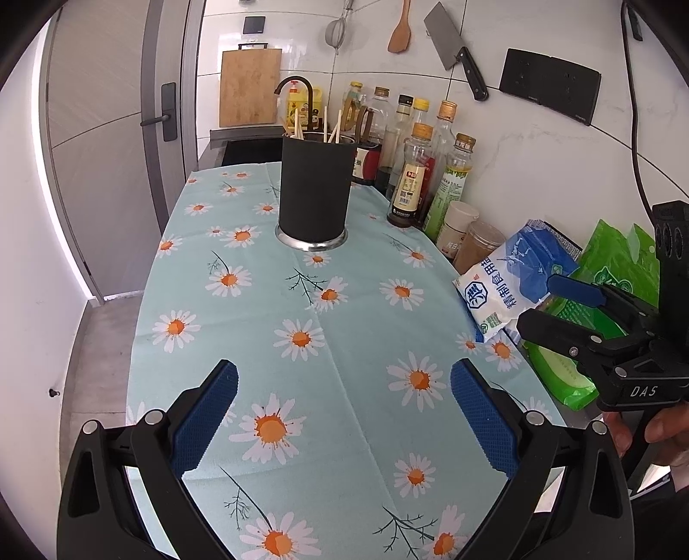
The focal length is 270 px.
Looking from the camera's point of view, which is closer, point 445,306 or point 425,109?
point 445,306

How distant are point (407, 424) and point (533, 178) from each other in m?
0.375

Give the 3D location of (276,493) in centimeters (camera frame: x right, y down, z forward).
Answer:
(-5.6, 16.5, 16.1)

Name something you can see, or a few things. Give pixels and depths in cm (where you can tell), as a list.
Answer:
- black holder [313,194]: 34.8 cm
- utensils [326,124]
- daisy-print table [366,336]: 29.7 cm

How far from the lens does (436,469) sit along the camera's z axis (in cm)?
19.0

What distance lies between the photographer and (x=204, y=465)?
16.4 cm

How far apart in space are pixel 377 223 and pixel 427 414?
359 millimetres

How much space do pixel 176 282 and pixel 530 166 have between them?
54.0cm

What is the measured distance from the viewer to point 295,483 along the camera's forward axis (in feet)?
0.562

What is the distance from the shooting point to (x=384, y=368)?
0.881 feet

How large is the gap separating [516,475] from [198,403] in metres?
0.099

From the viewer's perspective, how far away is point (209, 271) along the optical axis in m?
0.337

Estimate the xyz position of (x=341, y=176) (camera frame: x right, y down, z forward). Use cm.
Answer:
(-0.7, -15.4, 34.4)

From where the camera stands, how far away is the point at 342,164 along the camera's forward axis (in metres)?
0.332

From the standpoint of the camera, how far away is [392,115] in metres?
0.526

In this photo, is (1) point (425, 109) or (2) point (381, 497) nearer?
(2) point (381, 497)

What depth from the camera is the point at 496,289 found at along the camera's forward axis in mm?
321

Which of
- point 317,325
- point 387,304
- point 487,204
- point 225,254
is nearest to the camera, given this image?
point 317,325
